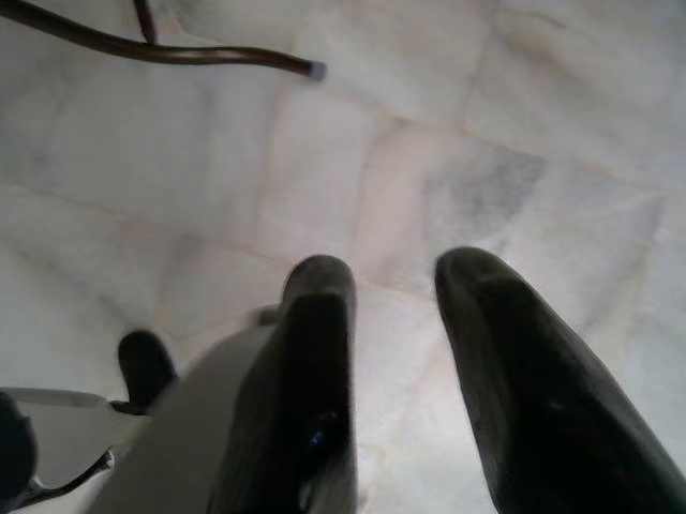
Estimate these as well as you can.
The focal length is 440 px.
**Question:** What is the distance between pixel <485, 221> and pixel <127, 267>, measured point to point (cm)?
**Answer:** approx 54.8 cm

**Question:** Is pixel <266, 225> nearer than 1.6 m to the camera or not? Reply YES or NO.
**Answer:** YES

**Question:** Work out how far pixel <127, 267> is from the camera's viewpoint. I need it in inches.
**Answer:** Pixel <127, 267> sits about 25.7 in away.

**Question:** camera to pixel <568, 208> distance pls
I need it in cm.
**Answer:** Roughly 65.6 cm from the viewpoint.

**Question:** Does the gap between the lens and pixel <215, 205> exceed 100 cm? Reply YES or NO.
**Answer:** NO

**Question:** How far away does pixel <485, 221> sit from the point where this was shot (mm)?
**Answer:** Around 656 mm.

